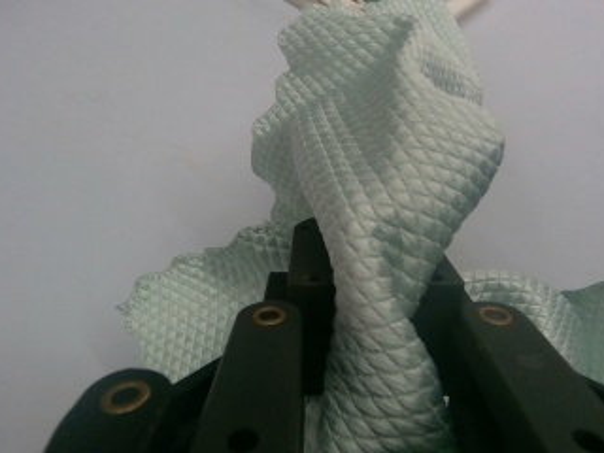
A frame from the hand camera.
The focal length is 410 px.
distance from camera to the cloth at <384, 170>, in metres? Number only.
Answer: 0.079
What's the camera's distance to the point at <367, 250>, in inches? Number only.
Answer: 2.9
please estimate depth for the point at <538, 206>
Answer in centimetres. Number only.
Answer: 22.1
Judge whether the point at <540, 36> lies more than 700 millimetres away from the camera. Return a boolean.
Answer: False
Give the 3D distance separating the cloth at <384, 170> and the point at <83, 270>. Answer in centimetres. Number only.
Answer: 16.8
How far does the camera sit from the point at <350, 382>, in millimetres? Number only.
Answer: 75
